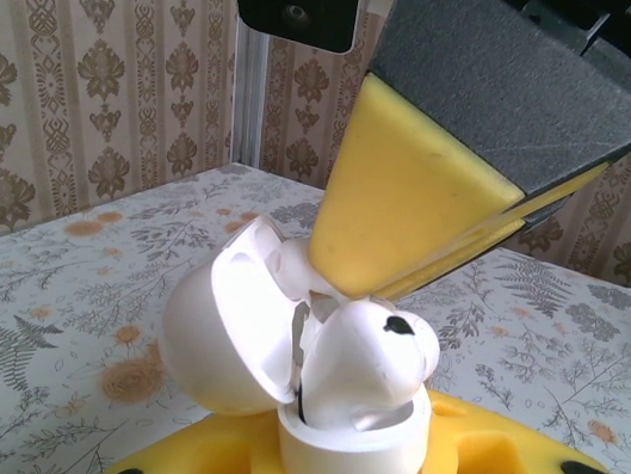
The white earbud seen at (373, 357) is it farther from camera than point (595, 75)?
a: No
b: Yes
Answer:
a: No
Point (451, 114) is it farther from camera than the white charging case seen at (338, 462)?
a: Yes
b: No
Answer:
a: Yes
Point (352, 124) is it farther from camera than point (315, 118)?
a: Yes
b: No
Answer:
b: No
